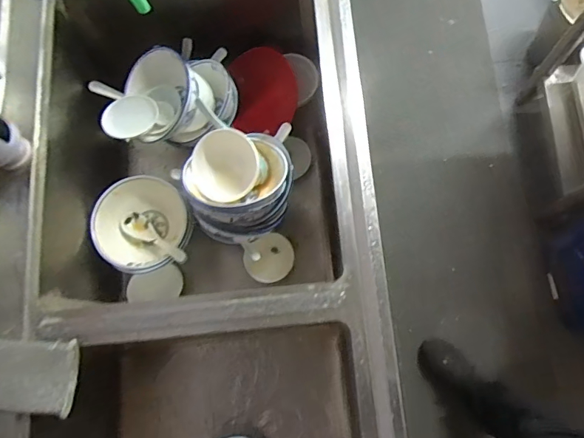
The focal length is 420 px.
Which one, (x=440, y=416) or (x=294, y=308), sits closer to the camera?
(x=294, y=308)

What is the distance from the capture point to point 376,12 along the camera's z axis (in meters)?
1.44

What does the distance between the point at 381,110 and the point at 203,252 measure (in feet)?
2.64

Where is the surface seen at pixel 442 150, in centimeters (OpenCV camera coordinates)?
(49.3, -22.4, 134.6)

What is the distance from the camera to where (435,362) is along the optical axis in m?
1.16

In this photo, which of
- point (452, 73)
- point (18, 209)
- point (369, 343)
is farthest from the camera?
point (452, 73)

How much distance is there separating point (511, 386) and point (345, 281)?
2.960 ft

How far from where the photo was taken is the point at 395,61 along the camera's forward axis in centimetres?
144.3

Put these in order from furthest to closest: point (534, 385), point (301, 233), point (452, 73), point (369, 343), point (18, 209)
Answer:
point (452, 73), point (534, 385), point (301, 233), point (18, 209), point (369, 343)

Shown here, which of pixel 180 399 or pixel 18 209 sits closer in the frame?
pixel 18 209

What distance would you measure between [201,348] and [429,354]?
698mm

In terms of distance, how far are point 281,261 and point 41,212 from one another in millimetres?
370

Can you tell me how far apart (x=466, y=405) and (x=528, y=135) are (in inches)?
32.30

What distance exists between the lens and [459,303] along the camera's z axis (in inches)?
49.10

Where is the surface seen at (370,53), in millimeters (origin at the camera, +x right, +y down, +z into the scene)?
(271, -563, 1431)

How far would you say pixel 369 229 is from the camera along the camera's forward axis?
0.56 m

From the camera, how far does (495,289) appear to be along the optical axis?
1.24 m

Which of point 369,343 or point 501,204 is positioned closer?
point 369,343

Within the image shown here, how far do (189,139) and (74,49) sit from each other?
0.22 meters

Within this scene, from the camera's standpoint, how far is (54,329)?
55.6 cm

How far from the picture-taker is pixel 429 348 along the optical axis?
3.827 ft

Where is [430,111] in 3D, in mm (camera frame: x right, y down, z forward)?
(470, -361, 1398)

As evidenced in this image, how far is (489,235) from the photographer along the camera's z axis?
128.5 centimetres
